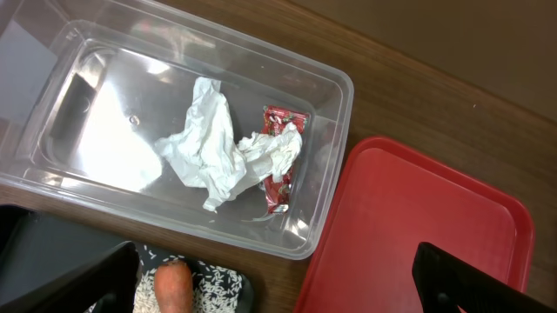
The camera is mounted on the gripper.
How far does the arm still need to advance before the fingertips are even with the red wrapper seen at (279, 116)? Close to 26 cm.
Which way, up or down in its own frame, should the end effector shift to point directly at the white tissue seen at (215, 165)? Shift down.
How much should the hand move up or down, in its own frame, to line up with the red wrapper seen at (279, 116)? Move the gripper 4 cm down.
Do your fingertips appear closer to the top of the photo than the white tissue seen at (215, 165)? No.
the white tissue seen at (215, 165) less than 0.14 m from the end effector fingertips No
